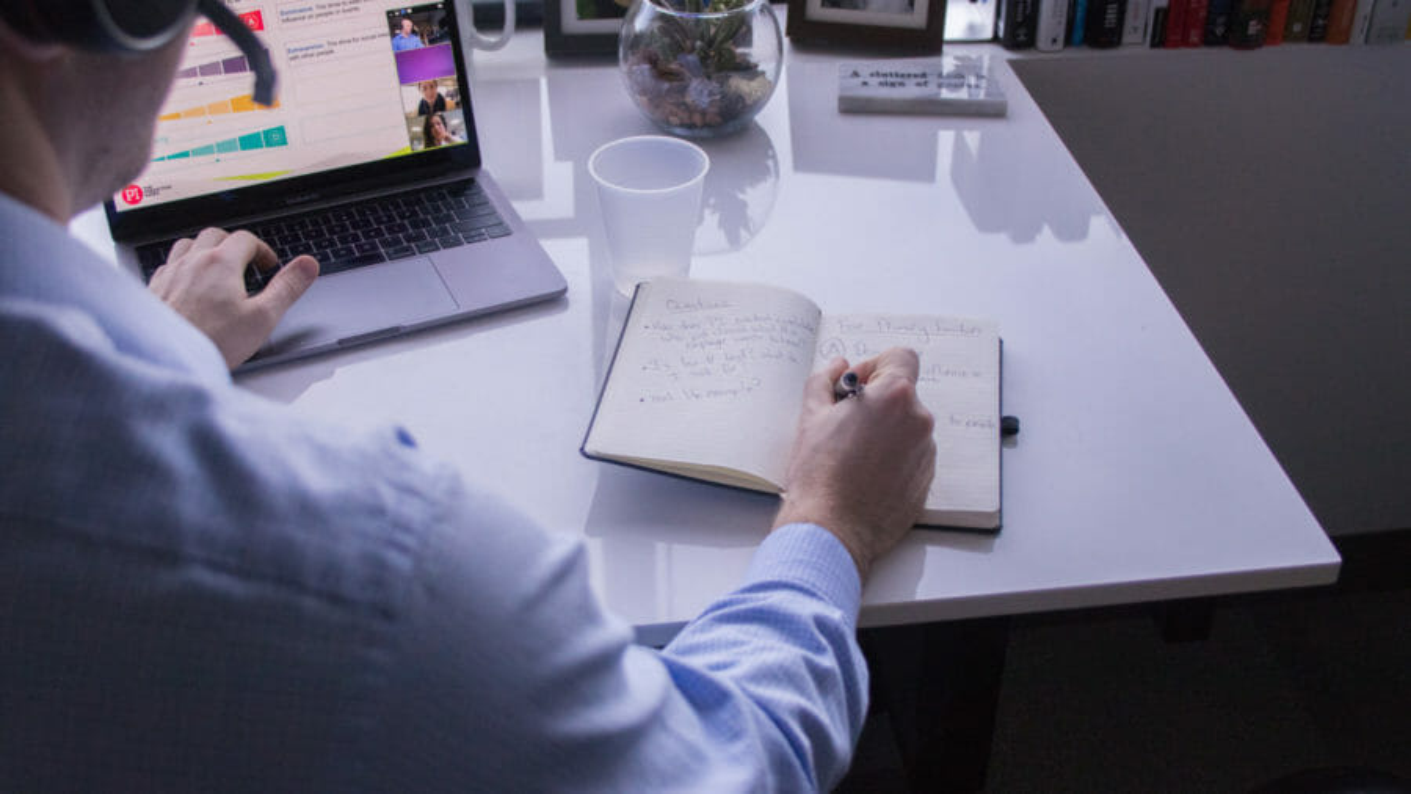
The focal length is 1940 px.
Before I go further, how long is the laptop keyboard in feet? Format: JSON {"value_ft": 0.9}
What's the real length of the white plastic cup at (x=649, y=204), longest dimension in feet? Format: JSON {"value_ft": 0.3}
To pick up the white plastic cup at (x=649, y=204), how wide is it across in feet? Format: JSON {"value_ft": 0.2}
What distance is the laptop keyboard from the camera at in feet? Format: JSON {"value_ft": 4.7}
